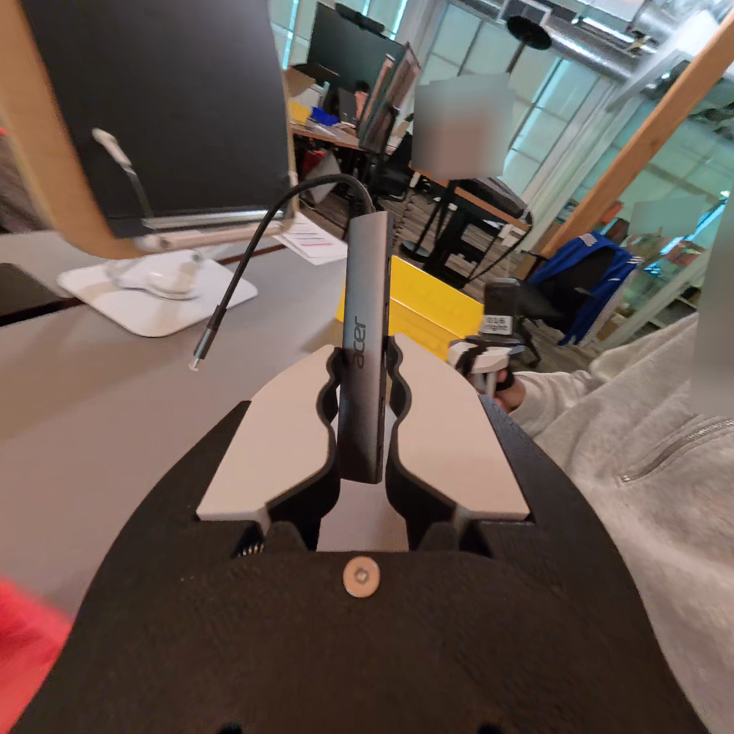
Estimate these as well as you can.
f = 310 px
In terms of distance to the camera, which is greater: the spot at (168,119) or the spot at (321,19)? spot at (321,19)
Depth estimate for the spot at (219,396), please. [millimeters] 381
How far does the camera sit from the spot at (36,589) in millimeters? 213
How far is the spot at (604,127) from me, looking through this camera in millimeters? 4758
